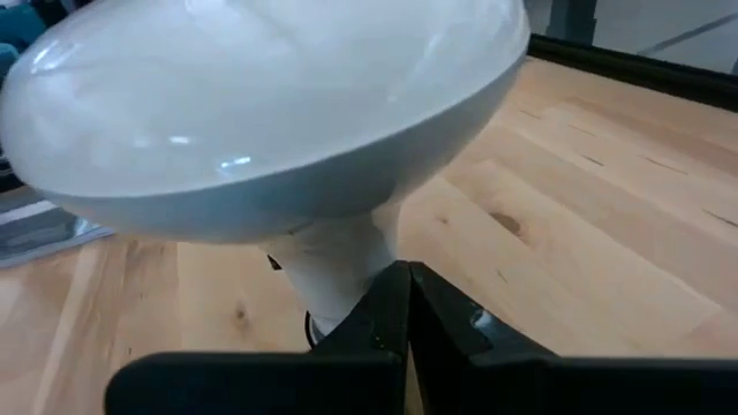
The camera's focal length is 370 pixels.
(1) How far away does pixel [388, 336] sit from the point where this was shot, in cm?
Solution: ~6.3 cm.
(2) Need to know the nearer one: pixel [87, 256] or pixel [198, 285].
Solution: Pixel [198, 285].
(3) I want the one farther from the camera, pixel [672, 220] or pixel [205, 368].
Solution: Pixel [672, 220].
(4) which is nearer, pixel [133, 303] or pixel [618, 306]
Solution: Pixel [618, 306].
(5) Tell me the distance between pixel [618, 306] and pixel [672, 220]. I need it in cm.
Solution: ~8.3 cm.
